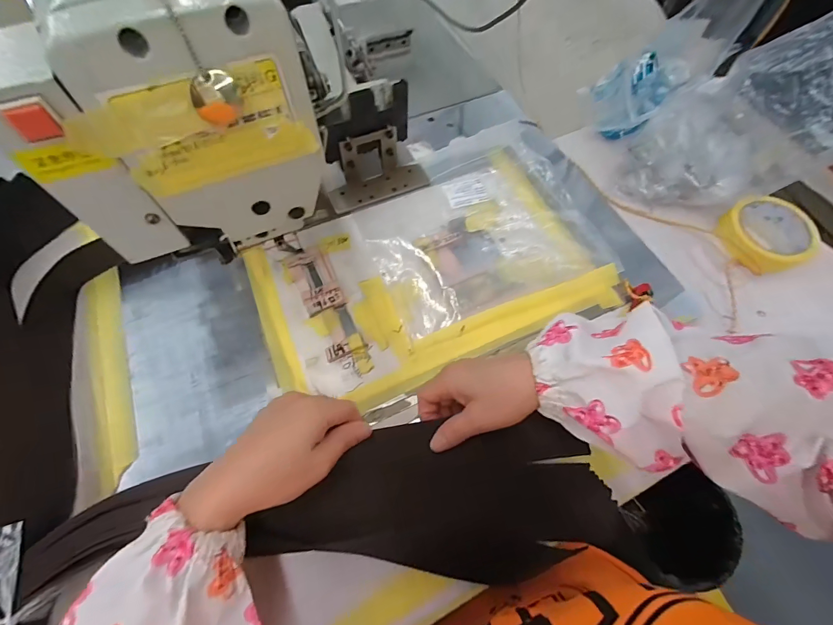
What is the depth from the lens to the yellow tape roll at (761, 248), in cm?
43.2
